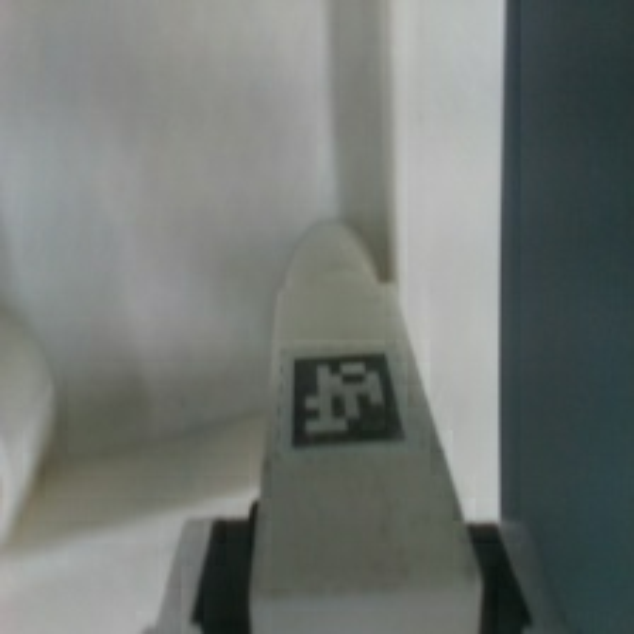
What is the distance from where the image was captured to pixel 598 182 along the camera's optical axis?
0.146m

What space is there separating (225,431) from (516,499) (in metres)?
0.111

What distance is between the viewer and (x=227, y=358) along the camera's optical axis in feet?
0.515

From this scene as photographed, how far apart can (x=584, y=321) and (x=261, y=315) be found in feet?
0.368

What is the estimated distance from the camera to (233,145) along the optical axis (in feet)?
0.462

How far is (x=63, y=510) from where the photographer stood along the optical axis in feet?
0.510

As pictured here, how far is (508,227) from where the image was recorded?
149 mm

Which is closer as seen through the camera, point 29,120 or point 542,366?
point 29,120

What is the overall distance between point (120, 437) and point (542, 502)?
0.159 m

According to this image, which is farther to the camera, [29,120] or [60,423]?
[60,423]

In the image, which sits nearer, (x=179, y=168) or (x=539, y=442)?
(x=179, y=168)

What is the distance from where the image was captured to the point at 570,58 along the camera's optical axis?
0.137 m

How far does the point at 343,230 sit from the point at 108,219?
0.076 metres

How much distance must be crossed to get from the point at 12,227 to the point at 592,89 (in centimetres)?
18.7

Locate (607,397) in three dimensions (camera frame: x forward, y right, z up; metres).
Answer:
(0.163, 0.104, -0.018)

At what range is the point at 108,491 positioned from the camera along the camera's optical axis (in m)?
0.157

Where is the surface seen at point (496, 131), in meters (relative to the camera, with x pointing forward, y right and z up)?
(0.141, 0.055, 0.032)

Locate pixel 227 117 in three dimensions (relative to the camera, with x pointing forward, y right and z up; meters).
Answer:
(0.139, -0.029, 0.034)

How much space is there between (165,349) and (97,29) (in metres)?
0.060

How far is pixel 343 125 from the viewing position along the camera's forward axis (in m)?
0.140

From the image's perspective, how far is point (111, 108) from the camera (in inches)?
5.44
